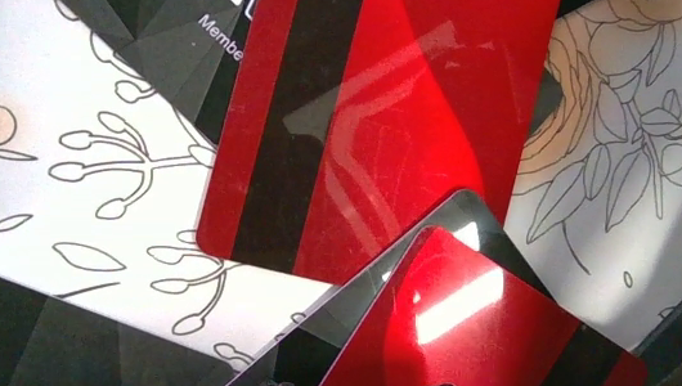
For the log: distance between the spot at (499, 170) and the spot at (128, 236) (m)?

About 0.068 metres.

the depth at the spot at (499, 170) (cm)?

Looks like 10.5 centimetres.

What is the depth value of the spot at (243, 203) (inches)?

Around 3.8 inches.

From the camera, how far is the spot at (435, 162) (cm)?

About 10.2 centimetres.

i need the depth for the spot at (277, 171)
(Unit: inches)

The camera is 3.8 inches from the spot at (277, 171).

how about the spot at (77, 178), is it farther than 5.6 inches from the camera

No

